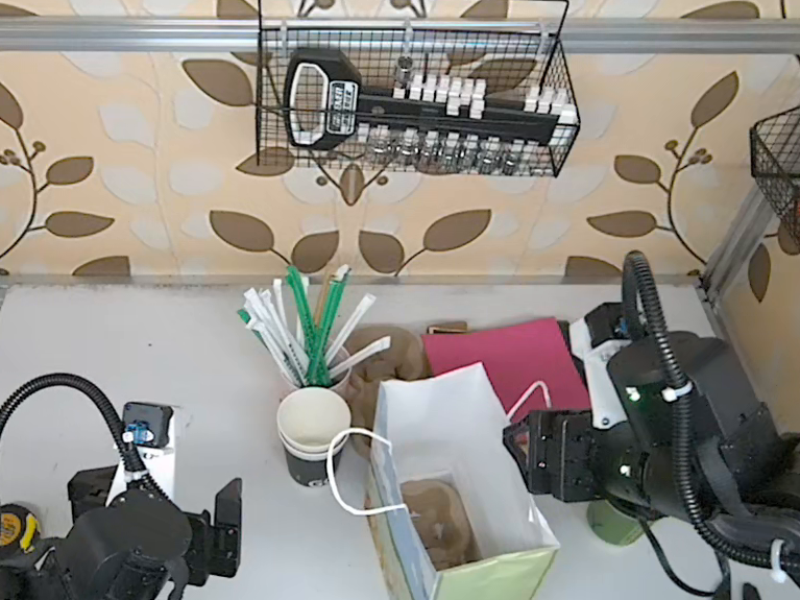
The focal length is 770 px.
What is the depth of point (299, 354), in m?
0.991
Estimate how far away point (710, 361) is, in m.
0.441
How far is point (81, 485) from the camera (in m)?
0.610
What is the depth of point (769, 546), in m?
0.417
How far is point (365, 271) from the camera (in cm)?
124.9
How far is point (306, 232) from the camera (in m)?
1.189
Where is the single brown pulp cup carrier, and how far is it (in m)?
(435, 507), 0.955 m
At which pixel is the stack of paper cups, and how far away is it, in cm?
(310, 418), 91.7 cm
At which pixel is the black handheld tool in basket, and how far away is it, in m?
(325, 102), 0.853 m
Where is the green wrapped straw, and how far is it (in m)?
(318, 326), 0.975 m
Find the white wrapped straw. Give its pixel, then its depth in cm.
(267, 314), 94.3 cm
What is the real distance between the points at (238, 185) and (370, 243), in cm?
23.6
